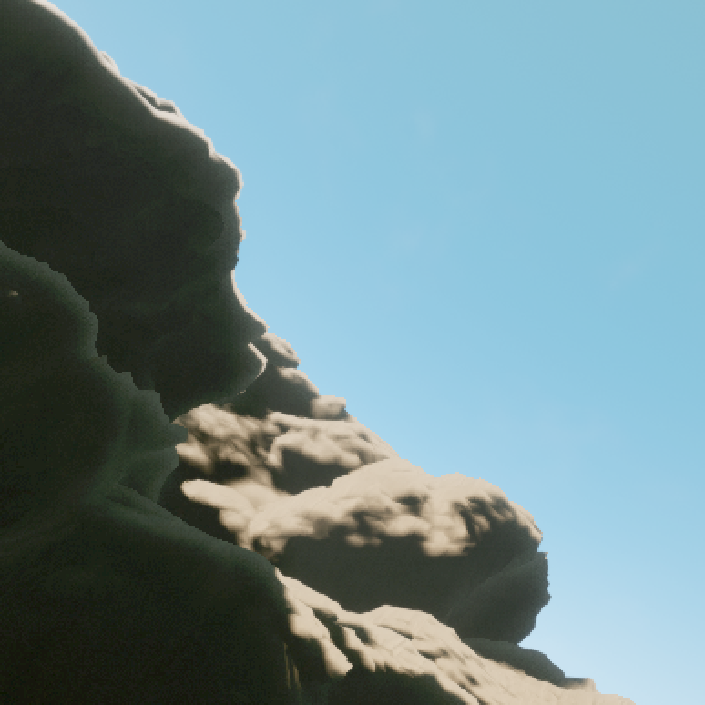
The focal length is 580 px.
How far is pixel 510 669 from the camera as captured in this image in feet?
220

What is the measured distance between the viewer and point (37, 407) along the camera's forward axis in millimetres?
18410

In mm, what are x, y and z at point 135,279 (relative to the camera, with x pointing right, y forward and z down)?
(-15522, 41106, -4933)

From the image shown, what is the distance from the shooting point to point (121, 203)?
37.5 meters

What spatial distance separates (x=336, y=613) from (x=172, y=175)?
3121cm

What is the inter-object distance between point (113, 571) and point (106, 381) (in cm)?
731

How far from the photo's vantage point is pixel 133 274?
1603 inches

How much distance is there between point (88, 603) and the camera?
19.6 metres

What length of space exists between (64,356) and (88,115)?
21.4 m

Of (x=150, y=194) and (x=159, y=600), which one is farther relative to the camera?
(x=150, y=194)

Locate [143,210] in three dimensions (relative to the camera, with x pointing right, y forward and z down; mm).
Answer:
(-14145, 39308, -9210)

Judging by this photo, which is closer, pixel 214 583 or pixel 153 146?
pixel 214 583

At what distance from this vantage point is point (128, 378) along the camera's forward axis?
23.8 meters

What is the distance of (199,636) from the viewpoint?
22.2 meters

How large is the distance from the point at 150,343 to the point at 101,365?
24481mm

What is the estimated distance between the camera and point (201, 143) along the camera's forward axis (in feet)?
142

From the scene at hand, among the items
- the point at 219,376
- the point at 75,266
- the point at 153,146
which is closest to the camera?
the point at 75,266

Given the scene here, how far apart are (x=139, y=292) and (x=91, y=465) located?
23.9 m

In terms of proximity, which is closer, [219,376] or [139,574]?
[139,574]

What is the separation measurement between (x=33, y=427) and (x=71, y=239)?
20568 millimetres

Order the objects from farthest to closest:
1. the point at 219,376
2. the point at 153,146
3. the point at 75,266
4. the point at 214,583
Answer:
the point at 219,376 > the point at 153,146 > the point at 75,266 > the point at 214,583

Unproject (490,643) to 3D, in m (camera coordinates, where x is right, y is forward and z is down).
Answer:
(18.03, 74.28, 38.73)

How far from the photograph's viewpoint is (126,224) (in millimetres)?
39095
